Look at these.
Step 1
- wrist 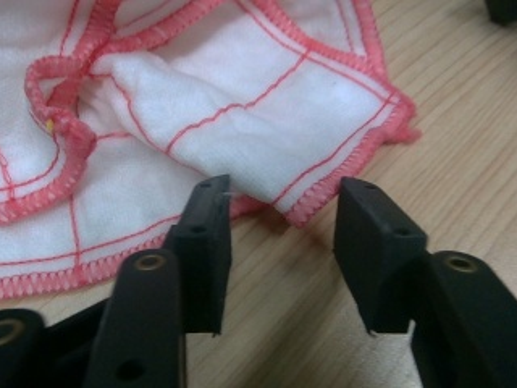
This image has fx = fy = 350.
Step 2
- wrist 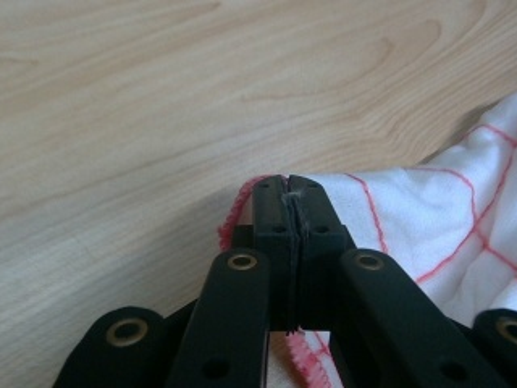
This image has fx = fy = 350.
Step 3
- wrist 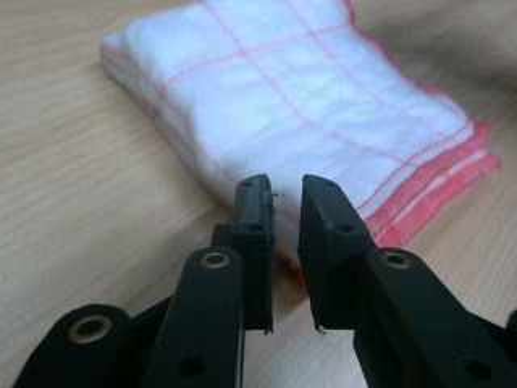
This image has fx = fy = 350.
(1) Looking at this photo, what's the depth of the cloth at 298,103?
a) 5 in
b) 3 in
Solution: a) 5 in
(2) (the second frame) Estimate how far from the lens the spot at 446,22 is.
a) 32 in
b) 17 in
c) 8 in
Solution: c) 8 in
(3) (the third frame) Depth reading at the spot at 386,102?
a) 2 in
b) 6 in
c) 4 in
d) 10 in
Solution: b) 6 in
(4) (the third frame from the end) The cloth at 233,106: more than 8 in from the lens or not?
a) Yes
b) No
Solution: b) No
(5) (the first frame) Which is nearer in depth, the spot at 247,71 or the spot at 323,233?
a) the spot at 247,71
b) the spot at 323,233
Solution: b) the spot at 323,233
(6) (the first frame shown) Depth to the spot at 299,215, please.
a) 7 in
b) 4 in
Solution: b) 4 in
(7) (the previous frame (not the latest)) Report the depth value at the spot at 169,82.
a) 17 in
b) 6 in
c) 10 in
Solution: b) 6 in
